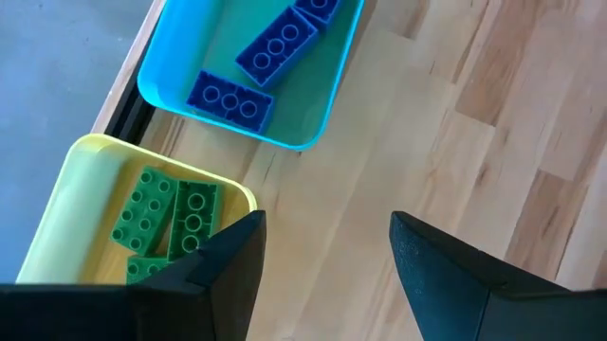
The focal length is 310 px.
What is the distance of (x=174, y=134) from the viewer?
263mm

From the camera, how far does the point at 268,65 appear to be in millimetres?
241

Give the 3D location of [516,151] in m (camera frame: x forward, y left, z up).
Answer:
(0.254, -0.176, 0.019)

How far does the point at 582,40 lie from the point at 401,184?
0.20m

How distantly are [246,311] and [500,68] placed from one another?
28.5 centimetres

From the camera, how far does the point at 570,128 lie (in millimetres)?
255

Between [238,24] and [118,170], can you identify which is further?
[238,24]

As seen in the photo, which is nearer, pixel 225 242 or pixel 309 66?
pixel 225 242

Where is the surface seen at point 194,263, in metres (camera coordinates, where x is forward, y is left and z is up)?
(0.067, 0.024, -0.020)

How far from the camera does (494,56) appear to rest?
0.26m

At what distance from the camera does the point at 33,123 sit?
3.747ft

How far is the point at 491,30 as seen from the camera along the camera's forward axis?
10.36 inches

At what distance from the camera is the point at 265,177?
257 millimetres

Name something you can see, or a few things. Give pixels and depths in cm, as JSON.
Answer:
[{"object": "yellow bin", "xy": [77, 206], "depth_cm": 21.3}]

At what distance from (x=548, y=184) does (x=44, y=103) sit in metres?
1.51

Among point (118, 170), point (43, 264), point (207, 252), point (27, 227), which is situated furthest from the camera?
point (27, 227)

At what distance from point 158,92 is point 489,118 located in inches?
10.22

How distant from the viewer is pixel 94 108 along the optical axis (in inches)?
45.10
